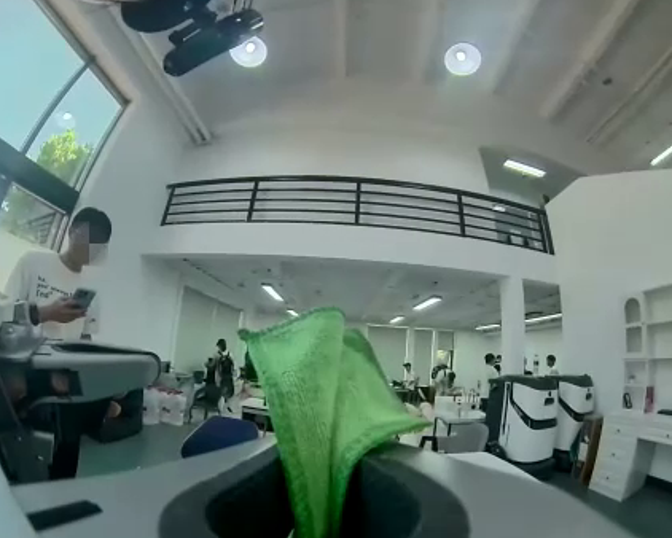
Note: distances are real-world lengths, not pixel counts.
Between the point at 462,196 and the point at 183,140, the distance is 15.5ft.
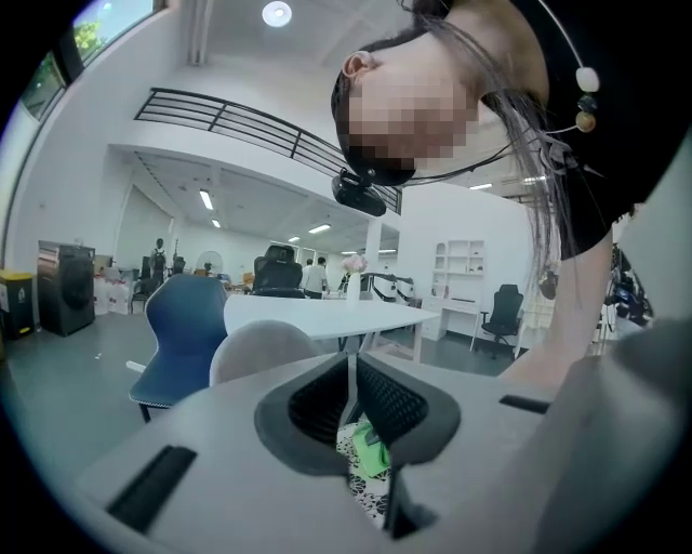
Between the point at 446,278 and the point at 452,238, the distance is 2.7ft.
